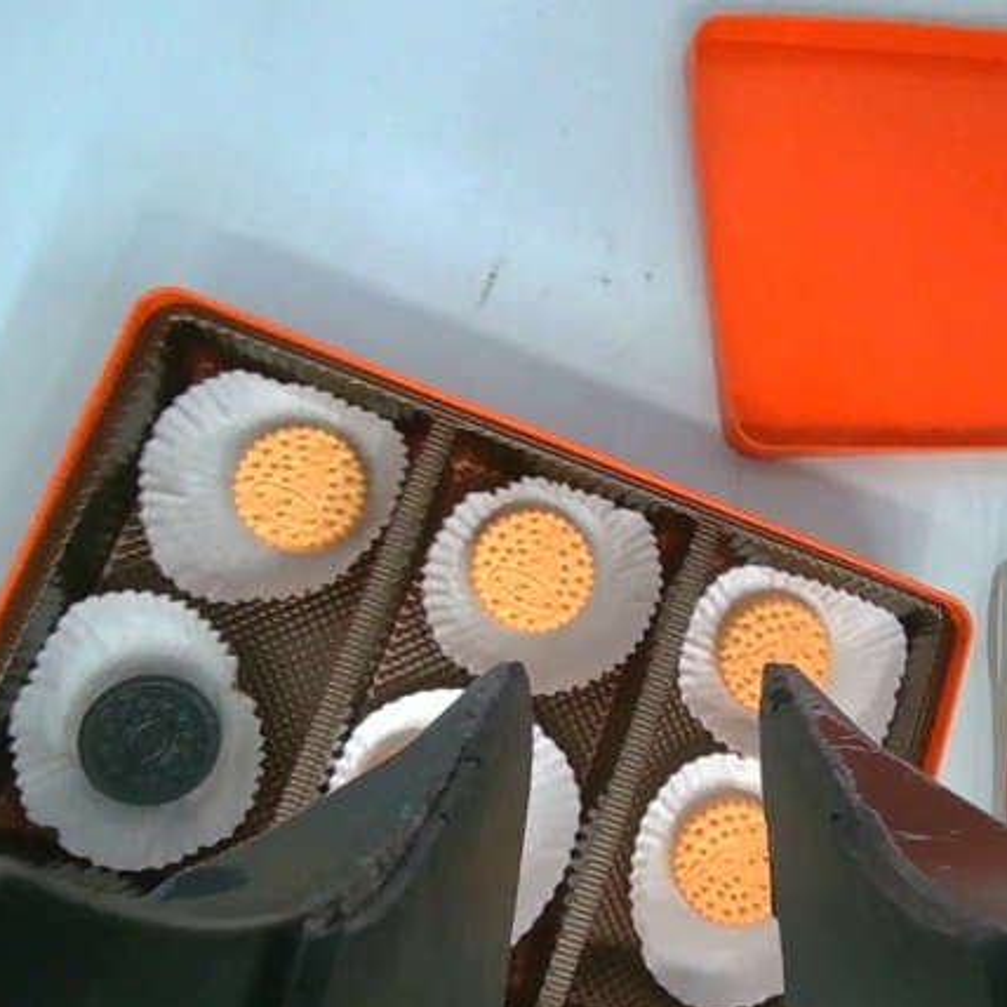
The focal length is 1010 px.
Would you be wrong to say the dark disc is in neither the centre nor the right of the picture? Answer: No.
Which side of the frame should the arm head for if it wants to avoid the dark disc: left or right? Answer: Right.
